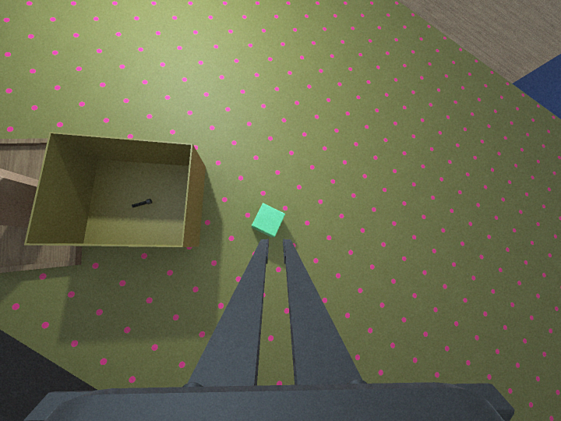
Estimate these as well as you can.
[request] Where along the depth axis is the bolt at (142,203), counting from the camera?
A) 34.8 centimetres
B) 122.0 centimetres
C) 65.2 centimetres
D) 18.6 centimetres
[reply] A
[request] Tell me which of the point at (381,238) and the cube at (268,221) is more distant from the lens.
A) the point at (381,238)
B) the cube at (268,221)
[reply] A
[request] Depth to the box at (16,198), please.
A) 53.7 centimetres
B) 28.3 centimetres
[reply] B
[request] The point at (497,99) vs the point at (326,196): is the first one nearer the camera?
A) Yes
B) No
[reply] B
